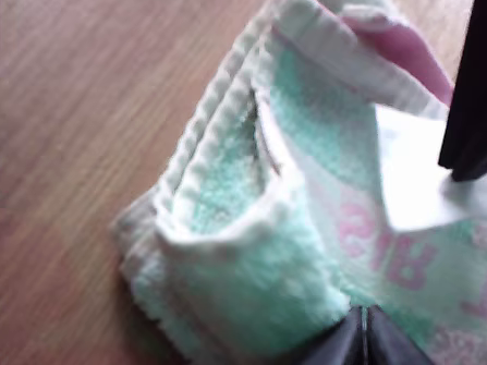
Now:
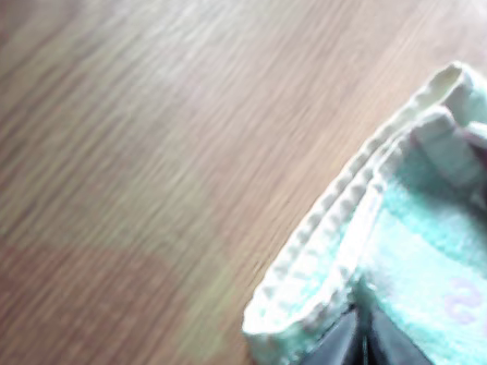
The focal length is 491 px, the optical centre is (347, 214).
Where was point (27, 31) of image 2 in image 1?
out of view
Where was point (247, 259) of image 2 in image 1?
[87, 178]
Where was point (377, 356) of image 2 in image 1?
on the gripper
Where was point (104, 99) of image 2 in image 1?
out of view
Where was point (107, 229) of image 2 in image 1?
out of view
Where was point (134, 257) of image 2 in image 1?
out of view
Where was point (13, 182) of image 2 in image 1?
out of view
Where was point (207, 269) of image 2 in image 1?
[34, 188]
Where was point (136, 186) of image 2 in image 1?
out of view
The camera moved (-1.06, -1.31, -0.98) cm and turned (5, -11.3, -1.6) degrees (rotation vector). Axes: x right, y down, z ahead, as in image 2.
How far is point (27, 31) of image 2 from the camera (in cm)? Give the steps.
Match in image 1: out of view, so can't triangulate
Depth by eye ~ 16.0 cm
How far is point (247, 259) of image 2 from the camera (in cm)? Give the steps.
Match in image 1: (87, 178)
Lens distortion: small
Corrected for the turn = (87, 178) rotated by (-5, 11.3, 1.6) degrees = (202, 217)
Shift in x = 202 - 247 = -45 px
Pixels from centre = 202 - 347 = -145 px
Depth = (focal length * move right - pixels from centre * move ahead) / shift = (491 * (-1.06) - (-145) * (-0.98)) / (-45) = (-520.46 - 142.1) / (-45) = -662.56 / (-45) = 14.7 cm
